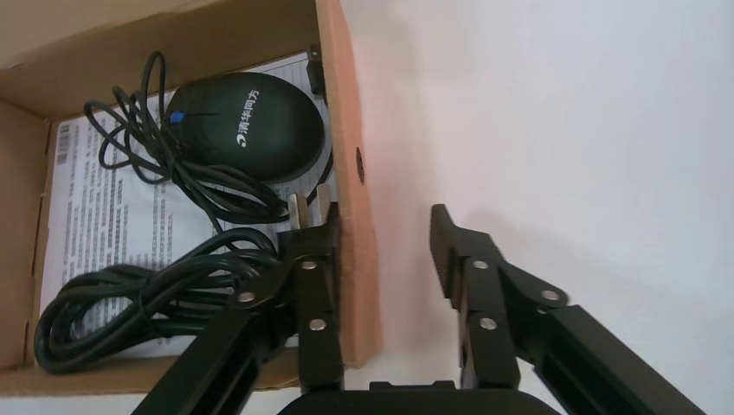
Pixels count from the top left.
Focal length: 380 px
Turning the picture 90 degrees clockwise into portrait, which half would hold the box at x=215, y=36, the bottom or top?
Top
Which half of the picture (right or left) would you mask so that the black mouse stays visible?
Right
